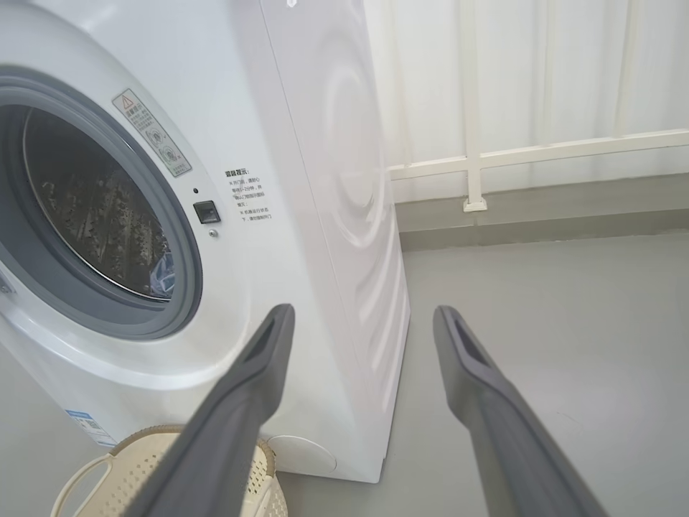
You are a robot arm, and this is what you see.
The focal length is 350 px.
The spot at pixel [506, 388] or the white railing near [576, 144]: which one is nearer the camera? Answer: the spot at pixel [506, 388]
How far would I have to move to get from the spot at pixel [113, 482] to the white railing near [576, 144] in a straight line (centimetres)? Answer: 139.0 centimetres
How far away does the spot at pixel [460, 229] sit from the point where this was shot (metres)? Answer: 1.136 metres
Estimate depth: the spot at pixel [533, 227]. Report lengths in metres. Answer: 1.072 metres
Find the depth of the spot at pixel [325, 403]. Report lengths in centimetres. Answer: 43.7 centimetres
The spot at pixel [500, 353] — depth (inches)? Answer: 28.5 inches
